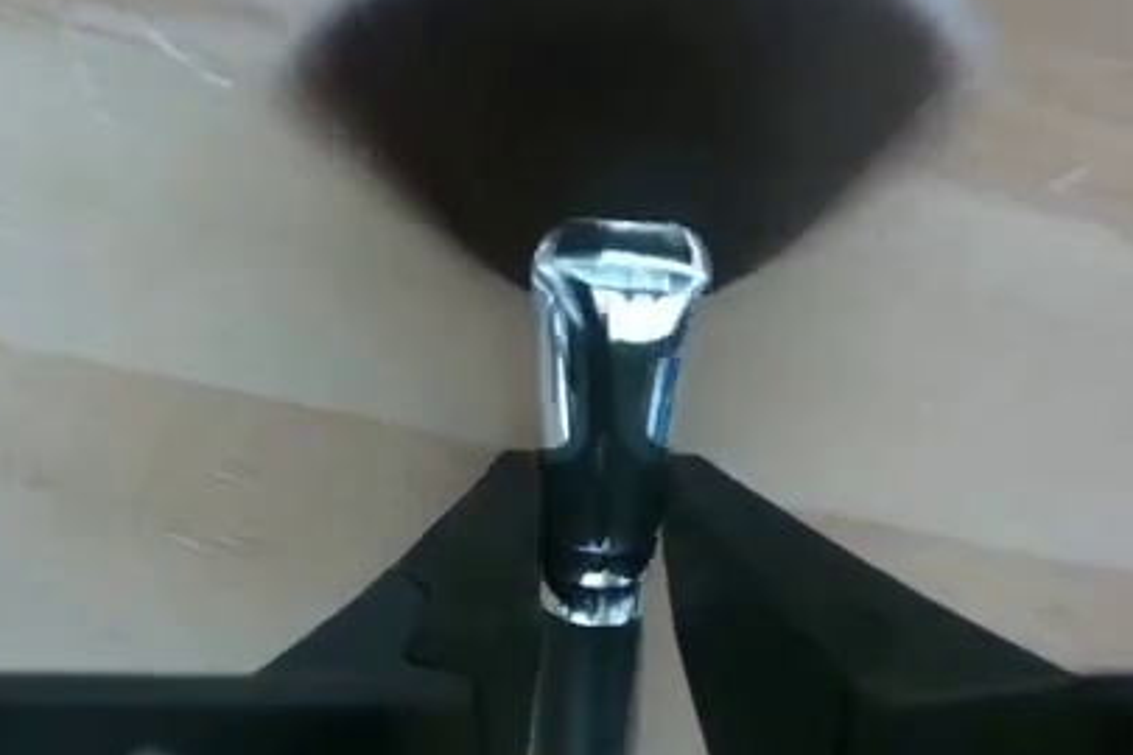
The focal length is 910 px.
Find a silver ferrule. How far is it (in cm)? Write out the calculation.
Pixel: (619, 272)
Edges: (621, 222), (621, 624)
Size in pixels = 624 − 222 = 402 px
Real size ≈ 4.3 cm
Depth = focal length × real size ÷ size in pixels = 910 × 4.3 ÷ 402 = 9.7 cm
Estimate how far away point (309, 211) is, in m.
0.10
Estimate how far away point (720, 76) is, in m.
0.10
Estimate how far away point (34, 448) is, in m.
0.10
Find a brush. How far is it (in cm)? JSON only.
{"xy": [639, 40], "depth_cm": 9.7}
